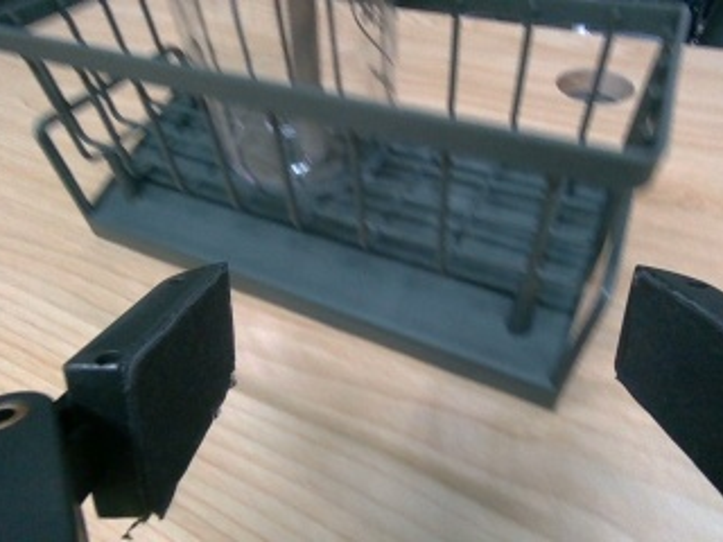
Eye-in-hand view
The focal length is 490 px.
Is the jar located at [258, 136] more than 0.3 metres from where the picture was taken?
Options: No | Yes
No
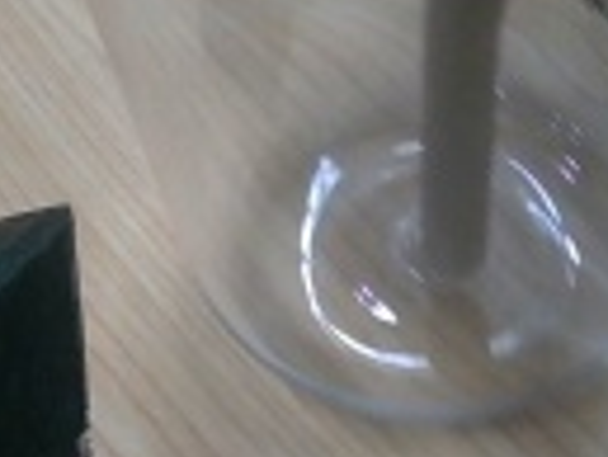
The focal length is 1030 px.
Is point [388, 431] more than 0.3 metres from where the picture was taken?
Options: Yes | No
No
